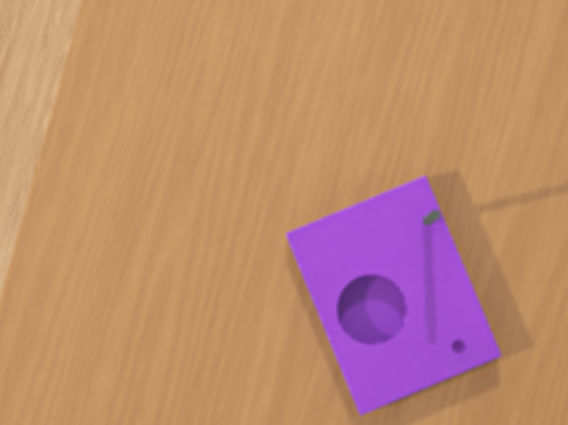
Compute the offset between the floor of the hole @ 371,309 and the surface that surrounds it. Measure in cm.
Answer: 1.0
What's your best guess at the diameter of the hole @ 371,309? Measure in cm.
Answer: 3.3
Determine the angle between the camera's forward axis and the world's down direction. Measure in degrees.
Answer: 6
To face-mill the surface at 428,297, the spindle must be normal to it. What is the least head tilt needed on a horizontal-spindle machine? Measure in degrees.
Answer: 90
